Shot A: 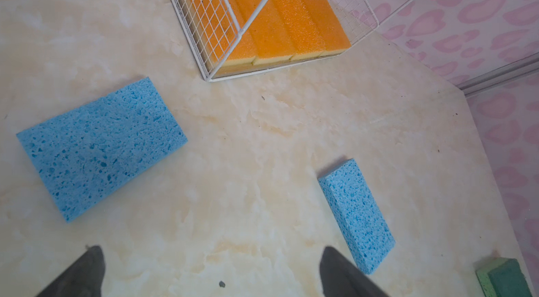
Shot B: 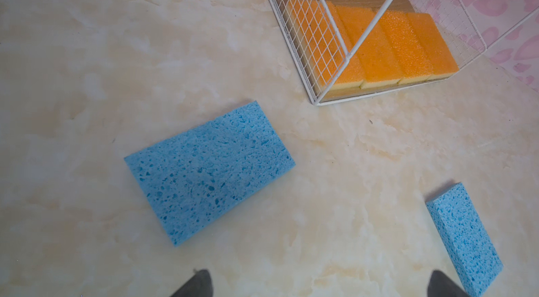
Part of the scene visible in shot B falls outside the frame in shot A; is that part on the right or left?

left

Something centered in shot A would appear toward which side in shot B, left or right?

right

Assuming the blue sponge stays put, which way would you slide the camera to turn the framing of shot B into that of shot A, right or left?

right

